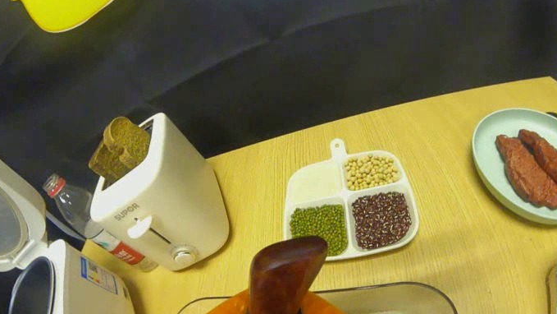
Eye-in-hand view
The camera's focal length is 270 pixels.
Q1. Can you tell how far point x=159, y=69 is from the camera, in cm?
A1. 46.1 centimetres

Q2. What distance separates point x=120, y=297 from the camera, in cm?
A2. 25.7 centimetres

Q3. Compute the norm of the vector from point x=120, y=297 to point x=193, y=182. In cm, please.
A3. 21.0 centimetres

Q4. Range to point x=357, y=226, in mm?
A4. 277 millimetres

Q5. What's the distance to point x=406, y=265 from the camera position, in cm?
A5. 22.7 centimetres

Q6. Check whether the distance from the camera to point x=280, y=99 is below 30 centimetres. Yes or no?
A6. no

